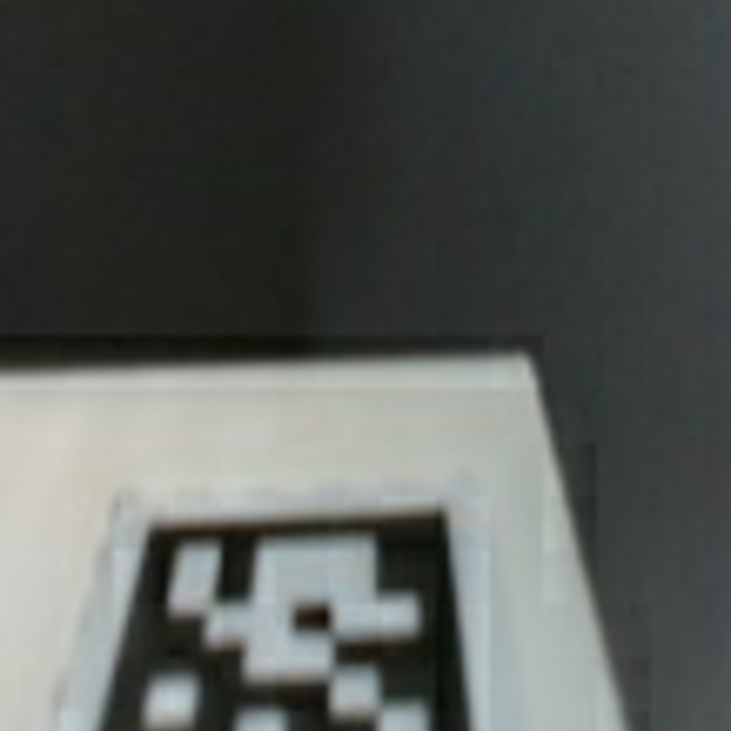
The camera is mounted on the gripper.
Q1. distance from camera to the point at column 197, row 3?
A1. 10.8 centimeters

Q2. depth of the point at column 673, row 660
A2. 12.0 centimeters

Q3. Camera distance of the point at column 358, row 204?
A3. 11.1 centimeters

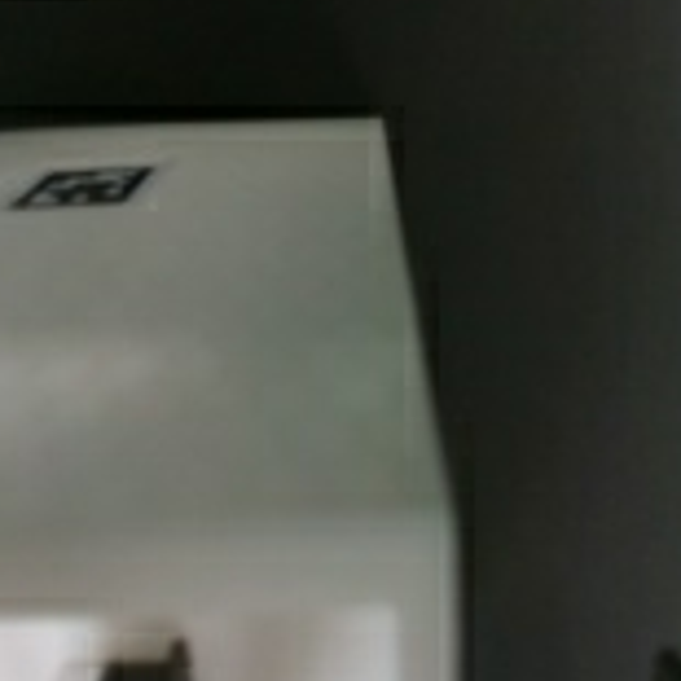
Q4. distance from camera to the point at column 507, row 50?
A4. 16.7 centimeters

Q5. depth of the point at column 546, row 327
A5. 17.8 centimeters

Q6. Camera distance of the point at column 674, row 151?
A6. 17.0 centimeters

